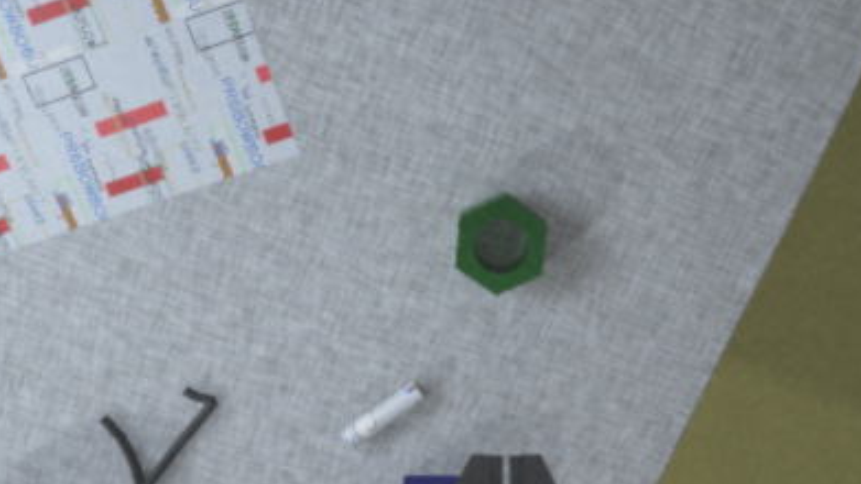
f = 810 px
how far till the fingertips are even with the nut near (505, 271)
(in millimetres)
218 millimetres
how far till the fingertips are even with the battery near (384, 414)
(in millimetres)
221 millimetres
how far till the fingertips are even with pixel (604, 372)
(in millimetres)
234 millimetres
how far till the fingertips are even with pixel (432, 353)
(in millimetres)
232 millimetres
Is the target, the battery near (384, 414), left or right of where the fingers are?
Left
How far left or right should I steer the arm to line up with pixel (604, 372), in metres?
Right 0.048 metres
